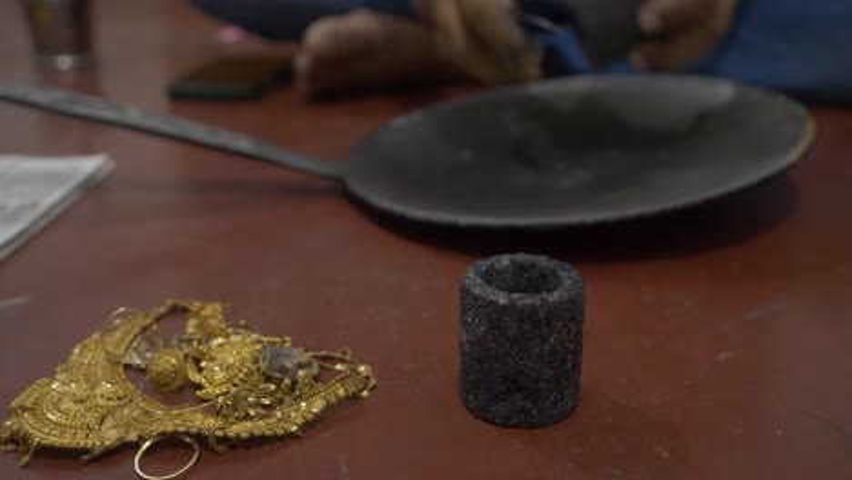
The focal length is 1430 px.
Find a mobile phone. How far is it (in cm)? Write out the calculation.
Pixel: (233, 77)
Edge pixels: (168, 90), (292, 68)
Size in the image = √((292 − 168)² + (90 − 68)²) = 126 px
Actual size ≈ 13.0 cm
Distance = focal length × actual size ÷ size in the image = 1430 × 13.0 ÷ 126 = 147.5 cm
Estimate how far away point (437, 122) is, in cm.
116.9
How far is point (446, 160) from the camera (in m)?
1.124
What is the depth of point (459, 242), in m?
1.034
